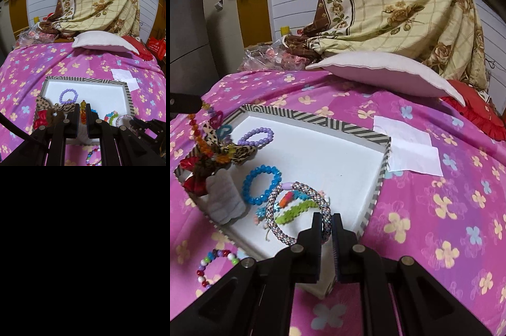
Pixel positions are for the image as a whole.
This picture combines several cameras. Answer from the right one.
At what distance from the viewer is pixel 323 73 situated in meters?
0.499

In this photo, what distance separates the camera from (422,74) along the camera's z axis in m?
0.301

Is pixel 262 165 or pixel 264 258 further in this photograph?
pixel 262 165

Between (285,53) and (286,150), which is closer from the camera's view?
(286,150)

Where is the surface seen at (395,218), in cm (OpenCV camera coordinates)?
(7.4, 6.2, 18.6)

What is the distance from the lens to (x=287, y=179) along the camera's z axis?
8.61 inches

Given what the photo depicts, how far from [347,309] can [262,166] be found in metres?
0.226

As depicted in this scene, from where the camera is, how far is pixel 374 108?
0.348 m

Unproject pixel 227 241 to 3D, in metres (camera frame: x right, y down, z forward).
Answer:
(-0.143, 0.095, 0.153)

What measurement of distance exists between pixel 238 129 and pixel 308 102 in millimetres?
179

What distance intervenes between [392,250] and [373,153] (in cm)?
15.4

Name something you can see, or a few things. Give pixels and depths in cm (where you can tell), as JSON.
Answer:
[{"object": "blue bead bracelet", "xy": [261, 185]}, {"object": "woven pink-and-white bangle", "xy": [270, 213]}, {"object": "multicoloured bead bracelet", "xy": [213, 268]}, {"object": "purple bead bracelet", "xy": [256, 137]}, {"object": "green band", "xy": [295, 211]}, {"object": "pink flowered bedspread", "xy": [447, 206], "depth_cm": 19.8}]

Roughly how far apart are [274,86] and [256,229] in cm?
48.3

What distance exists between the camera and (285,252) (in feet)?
0.227

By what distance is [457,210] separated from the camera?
19.5 cm

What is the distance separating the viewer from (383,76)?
345 mm

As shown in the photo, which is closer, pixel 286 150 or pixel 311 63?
pixel 286 150

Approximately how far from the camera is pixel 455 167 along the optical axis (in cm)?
25.3
